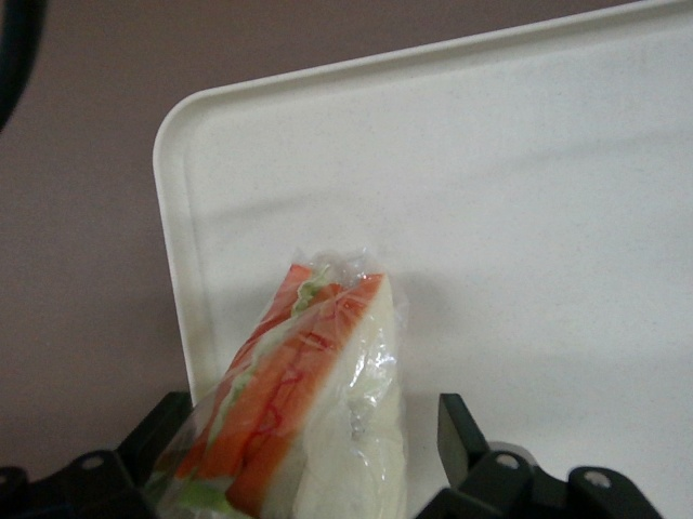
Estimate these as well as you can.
How far away from the viewer does the sandwich at (315, 400) sit? No need to be exact. Approximately 139mm.
How far away from the viewer does the tray floor at (521, 195) sit? No need to be exact. Approximately 197mm.
How far away from the viewer does the surface at (420, 488) sit? No need to be exact. Approximately 217mm.
How far away from the viewer does the surface at (348, 70) sit? No need to be exact. Approximately 200mm.
